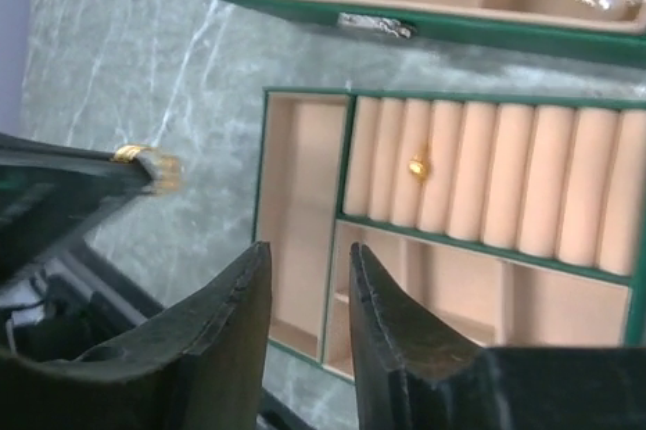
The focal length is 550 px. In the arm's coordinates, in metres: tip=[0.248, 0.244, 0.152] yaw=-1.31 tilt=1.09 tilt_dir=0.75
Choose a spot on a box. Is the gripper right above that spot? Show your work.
Box: at (509, 211)
Going straight down, the gripper lands at: (502, 235)
Gap right in the picture ≈ 0.004 m
Gap up in the picture ≈ 0.010 m
Picture right, in the arm's axes = (cos(yaw), sin(yaw)) = (cos(-1.31), sin(-1.31)) = (0.258, -0.966)
Picture up, in the arm's axes = (-sin(yaw), cos(yaw)) = (0.966, 0.258)
Move = gap right × picture right + gap up × picture up = 0.004 × (0.258, -0.966) + 0.010 × (0.966, 0.258) = (0.011, -0.001) m
Target = tip + move = (0.248, 0.244) + (0.011, -0.001) = (0.259, 0.243) m
Length of the move = √(0.011² + (-0.001)²) = 0.011 m
Lined up (within 0.02 m)? 0.011 < 0.02, so yes
